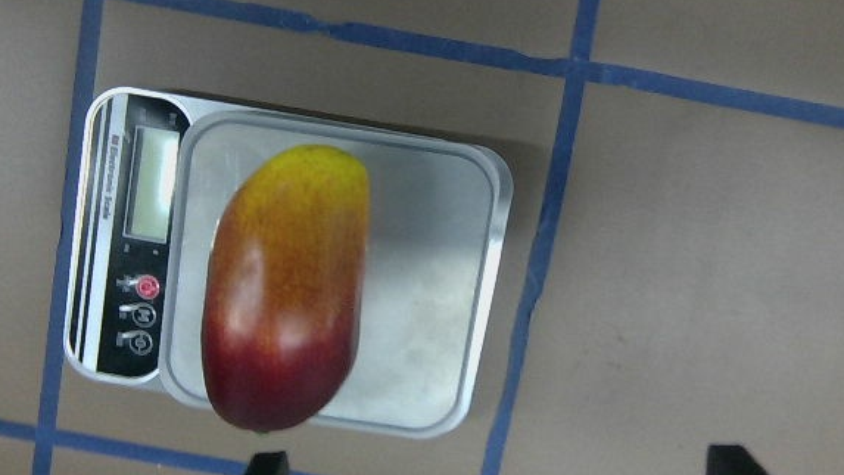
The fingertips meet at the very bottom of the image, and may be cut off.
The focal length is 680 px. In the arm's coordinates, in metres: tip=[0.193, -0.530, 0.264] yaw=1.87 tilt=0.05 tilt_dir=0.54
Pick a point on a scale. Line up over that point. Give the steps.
Scale: pixel (433, 306)
Spot straight below the gripper: (460, 274)
Offset right in the image: about -0.014 m
Offset up in the image: about -0.017 m
Image right, in the arm's axes = (cos(yaw), sin(yaw)) = (cos(1.87), sin(1.87)) = (-0.295, 0.956)
Image up, in the arm's axes = (-sin(yaw), cos(yaw)) = (-0.956, -0.295)
Move = offset right * image right + offset up * image up = -0.014 * (-0.295, 0.956) + (-0.017) * (-0.956, -0.295) = (0.020, -0.008) m
New position = tip + move = (0.193, -0.530) + (0.020, -0.008) = (0.213, -0.538) m
Length of the move = sqrt(0.020^2 + (-0.008)^2) = 0.022 m
Lined up before the move (within 0.02 m)? 0.022 >= 0.02, so no
